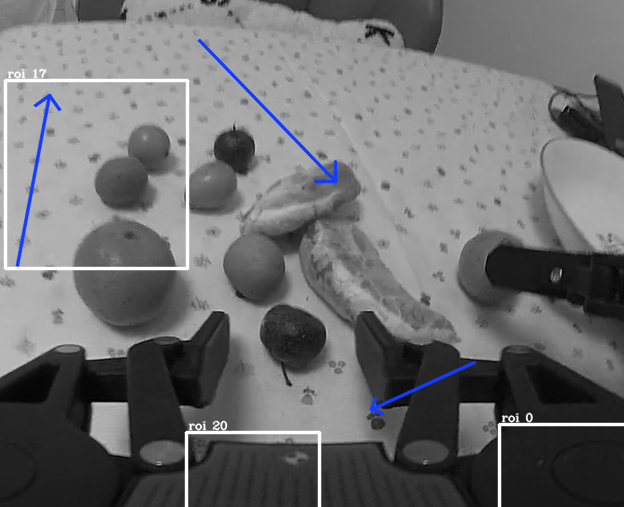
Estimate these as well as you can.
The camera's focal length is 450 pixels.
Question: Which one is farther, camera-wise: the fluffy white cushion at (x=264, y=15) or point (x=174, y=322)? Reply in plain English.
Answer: Of the fluffy white cushion at (x=264, y=15) and point (x=174, y=322), the one with the larger depth is the fluffy white cushion at (x=264, y=15).

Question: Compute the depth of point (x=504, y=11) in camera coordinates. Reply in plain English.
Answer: Measured from the camera, point (x=504, y=11) is 120.5 cm away.

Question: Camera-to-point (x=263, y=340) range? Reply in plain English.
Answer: Along the camera's viewing axis, point (x=263, y=340) is 16.9 cm out.

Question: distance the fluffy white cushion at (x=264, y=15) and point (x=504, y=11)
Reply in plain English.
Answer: The 3D distance between the fluffy white cushion at (x=264, y=15) and point (x=504, y=11) comes to 98.8 cm.

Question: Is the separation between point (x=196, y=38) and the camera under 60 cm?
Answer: Yes

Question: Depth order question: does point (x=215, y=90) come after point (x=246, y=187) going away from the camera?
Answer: Yes

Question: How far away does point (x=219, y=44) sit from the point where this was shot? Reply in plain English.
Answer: Point (x=219, y=44) lies at roughly 38.8 cm from the camera.

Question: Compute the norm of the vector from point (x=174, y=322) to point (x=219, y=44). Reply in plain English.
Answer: The Euclidean distance from point (x=174, y=322) to point (x=219, y=44) measures 31.1 cm.

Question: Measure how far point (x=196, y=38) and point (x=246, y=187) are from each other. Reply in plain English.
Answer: In the real scene, point (x=196, y=38) and point (x=246, y=187) are separated by 23.1 cm, point to point.

